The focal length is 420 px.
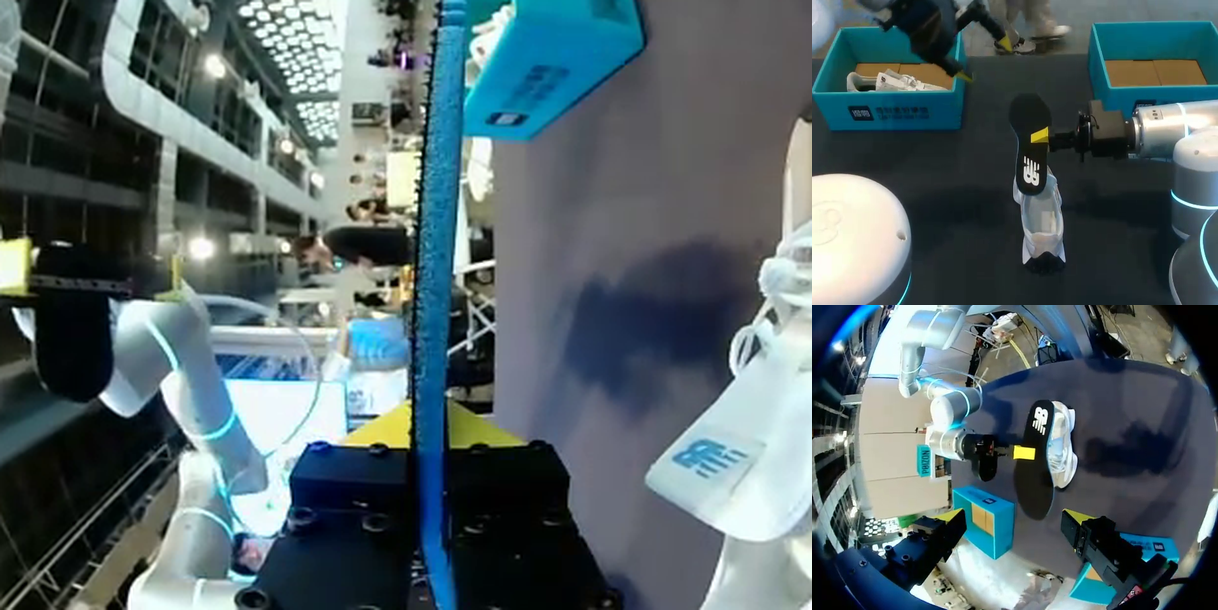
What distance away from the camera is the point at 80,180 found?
4.405 m

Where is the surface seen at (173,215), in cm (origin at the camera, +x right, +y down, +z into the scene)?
(-426.2, -146.6, 655.1)

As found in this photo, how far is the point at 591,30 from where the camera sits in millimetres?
293

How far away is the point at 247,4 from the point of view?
6238mm

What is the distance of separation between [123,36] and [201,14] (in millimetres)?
2188

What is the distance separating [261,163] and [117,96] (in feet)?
12.443

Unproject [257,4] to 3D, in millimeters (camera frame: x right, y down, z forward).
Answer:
(-3104, -5782, 6257)

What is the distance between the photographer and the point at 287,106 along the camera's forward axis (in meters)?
7.848

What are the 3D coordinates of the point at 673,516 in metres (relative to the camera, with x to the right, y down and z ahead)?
(0.245, 0.212, 0.298)

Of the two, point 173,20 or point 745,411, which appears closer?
point 745,411

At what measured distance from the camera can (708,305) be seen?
271mm

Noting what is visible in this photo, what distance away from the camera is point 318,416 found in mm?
1879

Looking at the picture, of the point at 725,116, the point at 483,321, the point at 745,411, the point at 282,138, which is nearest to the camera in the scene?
the point at 745,411

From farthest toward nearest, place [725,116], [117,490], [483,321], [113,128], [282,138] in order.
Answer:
[282,138] → [117,490] → [113,128] → [483,321] → [725,116]

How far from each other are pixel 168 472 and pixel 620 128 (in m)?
8.788

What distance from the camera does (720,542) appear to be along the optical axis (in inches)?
8.95

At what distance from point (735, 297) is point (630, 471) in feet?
0.776

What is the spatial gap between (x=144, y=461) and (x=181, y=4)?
8297mm

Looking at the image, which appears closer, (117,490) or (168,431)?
(117,490)

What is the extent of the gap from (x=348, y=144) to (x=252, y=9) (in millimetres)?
3585

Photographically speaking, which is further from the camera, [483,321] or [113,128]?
[113,128]

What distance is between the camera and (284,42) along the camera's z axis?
696.4 centimetres

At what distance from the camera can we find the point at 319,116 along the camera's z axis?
7.835 m
